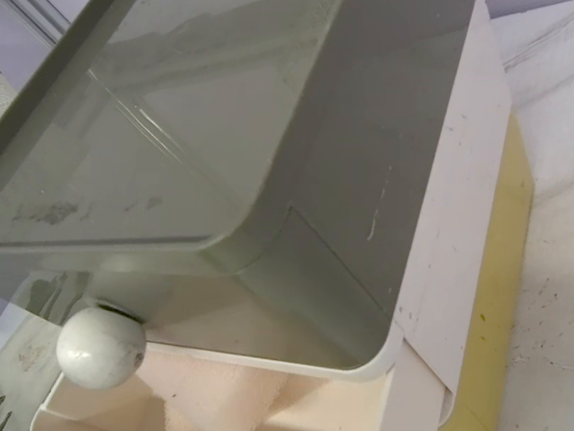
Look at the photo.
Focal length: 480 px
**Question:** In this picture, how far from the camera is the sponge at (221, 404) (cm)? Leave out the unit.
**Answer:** 21.2

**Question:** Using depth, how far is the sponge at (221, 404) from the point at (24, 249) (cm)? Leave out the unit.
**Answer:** 9.5

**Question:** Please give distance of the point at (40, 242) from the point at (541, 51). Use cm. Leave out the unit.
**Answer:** 38.9

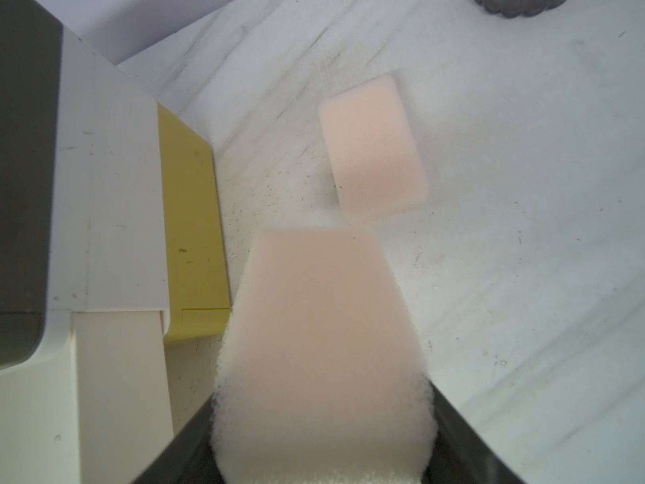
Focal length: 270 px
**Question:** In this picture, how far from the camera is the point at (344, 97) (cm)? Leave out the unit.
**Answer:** 24.6

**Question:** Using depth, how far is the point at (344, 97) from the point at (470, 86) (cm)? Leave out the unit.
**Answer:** 11.3

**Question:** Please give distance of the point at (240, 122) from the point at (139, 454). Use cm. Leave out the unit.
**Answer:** 28.2

